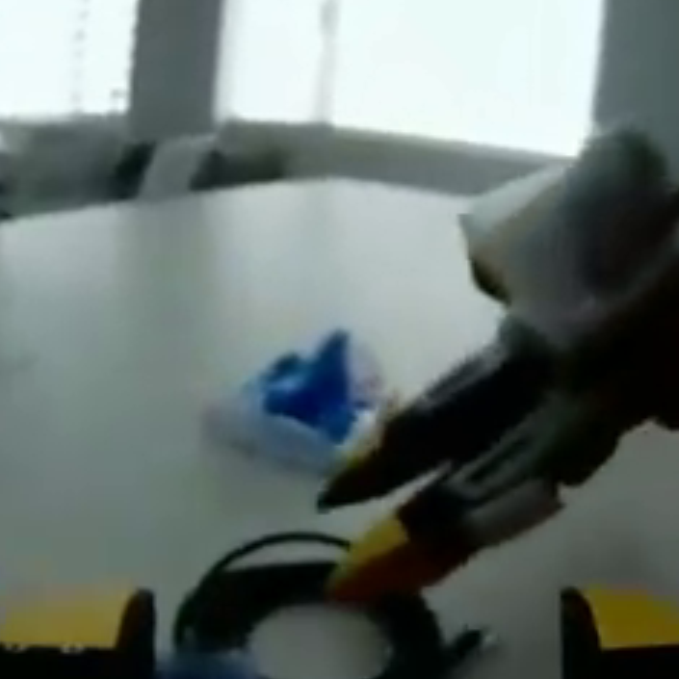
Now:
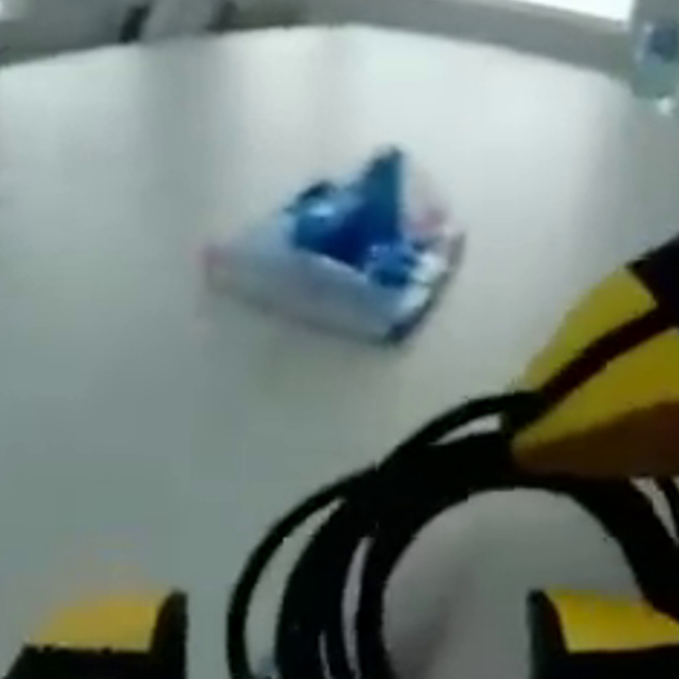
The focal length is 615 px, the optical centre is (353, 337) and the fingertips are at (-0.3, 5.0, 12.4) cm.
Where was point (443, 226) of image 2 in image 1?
[380, 389]
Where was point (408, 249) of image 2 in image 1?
[352, 408]
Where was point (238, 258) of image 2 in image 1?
[230, 417]
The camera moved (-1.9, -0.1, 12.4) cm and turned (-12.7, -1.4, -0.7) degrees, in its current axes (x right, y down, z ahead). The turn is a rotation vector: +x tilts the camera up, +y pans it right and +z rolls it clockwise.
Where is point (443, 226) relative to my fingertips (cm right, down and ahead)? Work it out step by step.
Match in image 1: (380, 389)
Lens distortion: small
Corrected for the turn = (380, 389) rotated by (12.7, 1.4, 0.7) degrees = (396, 252)
Shift in x = 396 - 443 = -47 px
Pixels from centre = 396 - 353 = 43 px
Depth = (focal length * move right - pixels from centre * move ahead) / shift = (615 * (-1.9) - 43 * 12.4) / (-47) = (-1168.5 - 533.2) / (-47) = -1701.7 / (-47) = 36.2 cm
Right of the camera = (x - centre x) * depth / focal length = (443 - 353) * 36.2 / 615 = 5.3 cm
Down from the camera = (y - centre y) * depth / focal length = (226 - 337) * 36.2 / 615 = -6.5 cm
From the fingertips = (right, down, depth) - fingertips = (5.3, -6.5, 36.2) - (-0.3, 5.0, 12.4) = (5.6, -11.5, 23.8) cm
Is that point where the fingertips would close? no
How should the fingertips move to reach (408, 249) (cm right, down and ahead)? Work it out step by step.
Match in image 1: (352, 408)
Lens distortion: small
Corrected for the turn = (352, 408) rotated by (12.7, 1.4, 0.7) degrees = (367, 271)
Shift in x = 367 - 408 = -41 px
Pixels from centre = 367 - 353 = 14 px
Depth = (focal length * move right - pixels from centre * move ahead) / shift = (615 * (-1.9) - 14 * 12.4) / (-41) = (-1168.5 - 173.6) / (-41) = -1342.1 / (-41) = 32.7 cm
Right of the camera = (x - centre x) * depth / focal length = (408 - 353) * 32.7 / 615 = 2.9 cm
Down from the camera = (y - centre y) * depth / focal length = (249 - 337) * 32.7 / 615 = -4.7 cm
From the fingertips = (right, down, depth) - fingertips = (2.9, -4.7, 32.7) - (-0.3, 5.0, 12.4) = (3.2, -9.7, 20.3) cm
Is that point where the fingertips would close? no
